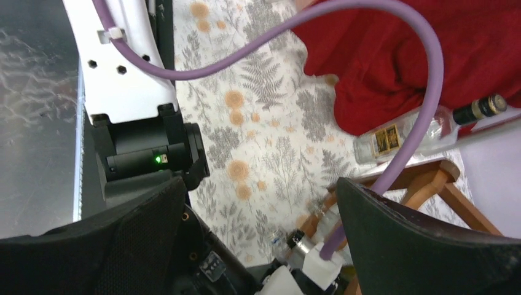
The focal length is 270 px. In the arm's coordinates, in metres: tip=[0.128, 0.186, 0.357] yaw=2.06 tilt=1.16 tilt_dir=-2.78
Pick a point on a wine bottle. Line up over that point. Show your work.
Wine bottle: pixel (376, 144)
Where the gripper would land: (210, 210)
Offset right in the picture ≈ 0.311 m
Offset up in the picture ≈ 0.126 m
Picture right, in the arm's axes = (cos(yaw), sin(yaw)) = (cos(2.06), sin(2.06)) = (-0.470, 0.883)
Picture up, in the arm's axes = (-sin(yaw), cos(yaw)) = (-0.883, -0.470)
Move = offset right × picture right + offset up × picture up = 0.311 × (-0.470, 0.883) + 0.126 × (-0.883, -0.470) = (-0.257, 0.215) m
Target = tip + move = (0.128, 0.186) + (-0.257, 0.215) = (-0.129, 0.401) m
Distance to move = √((-0.257)² + 0.215²) = 0.335 m
Already lined up (within 0.02 m)? 0.335 ≥ 0.02, so no
